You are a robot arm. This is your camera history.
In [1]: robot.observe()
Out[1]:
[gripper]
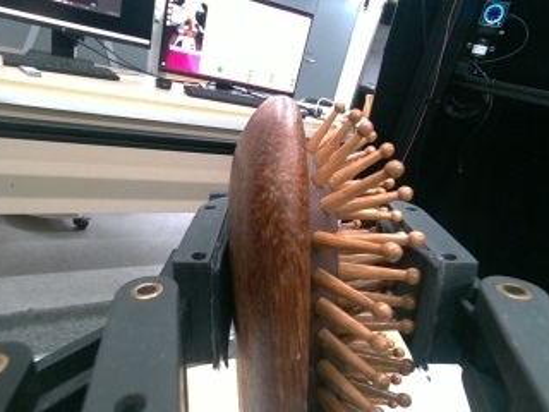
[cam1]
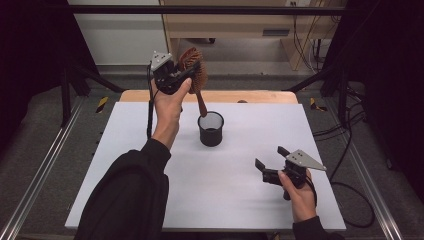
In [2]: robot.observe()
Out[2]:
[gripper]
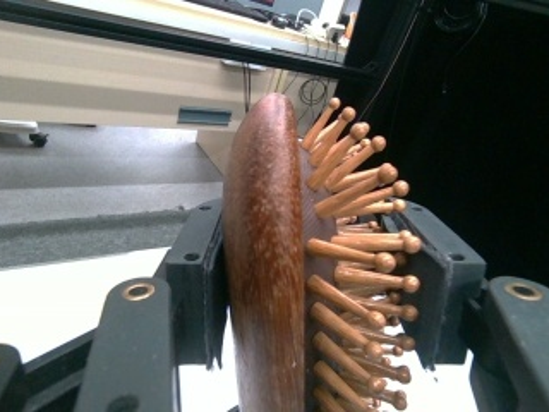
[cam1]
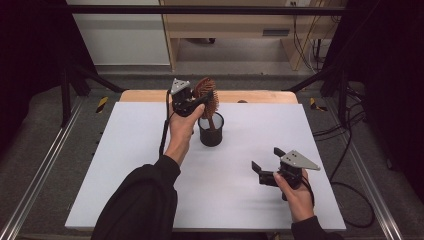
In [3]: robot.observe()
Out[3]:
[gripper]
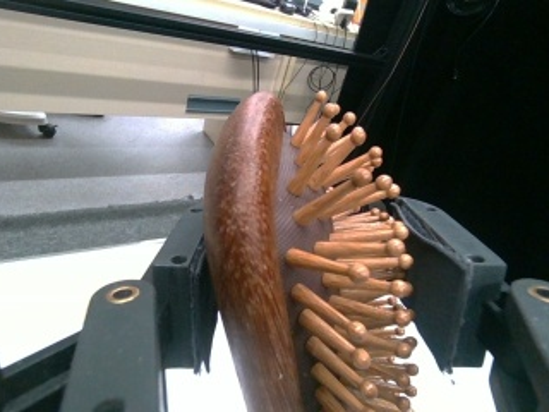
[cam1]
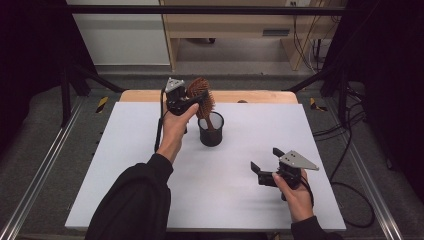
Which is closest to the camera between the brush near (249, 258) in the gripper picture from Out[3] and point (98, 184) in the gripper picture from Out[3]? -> The closer one is the brush near (249, 258) in the gripper picture from Out[3].
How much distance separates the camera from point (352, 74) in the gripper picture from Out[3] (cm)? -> 132.3 cm.
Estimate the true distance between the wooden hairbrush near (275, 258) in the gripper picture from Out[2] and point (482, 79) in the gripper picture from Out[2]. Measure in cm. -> Looks like 135.2 cm.
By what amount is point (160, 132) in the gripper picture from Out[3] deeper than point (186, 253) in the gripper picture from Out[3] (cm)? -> By about 185.2 cm.
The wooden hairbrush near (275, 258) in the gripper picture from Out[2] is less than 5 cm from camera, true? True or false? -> False.
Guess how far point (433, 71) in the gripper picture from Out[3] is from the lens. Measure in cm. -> Around 128.9 cm.
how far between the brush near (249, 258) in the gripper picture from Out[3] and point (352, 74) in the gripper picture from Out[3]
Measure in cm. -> It's about 137.2 cm.
